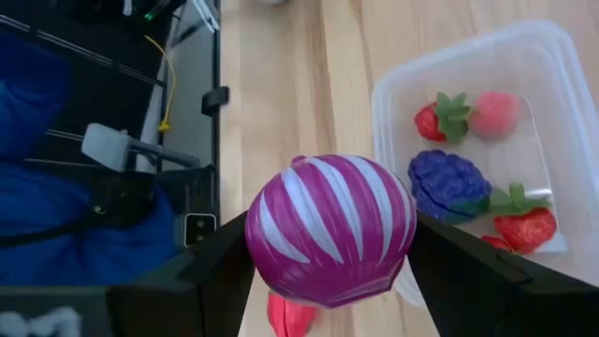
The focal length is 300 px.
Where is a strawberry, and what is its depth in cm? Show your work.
Pixel: (527, 230)
Opposite edges: (523, 215), (531, 252)
Apparent span = sqrt((531 - 523)^2 + (252 - 215)^2) = 38 px
Real span: about 2.3 cm
Depth = focal length * real span / apparent span = 300 * 2.3 / 38 = 18.2 cm
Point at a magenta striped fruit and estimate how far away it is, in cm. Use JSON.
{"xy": [331, 220], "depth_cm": 7.5}
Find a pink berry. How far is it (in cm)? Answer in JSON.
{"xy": [493, 120], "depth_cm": 20.9}
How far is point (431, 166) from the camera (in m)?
0.216
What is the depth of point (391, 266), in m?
0.080
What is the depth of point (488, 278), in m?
0.063
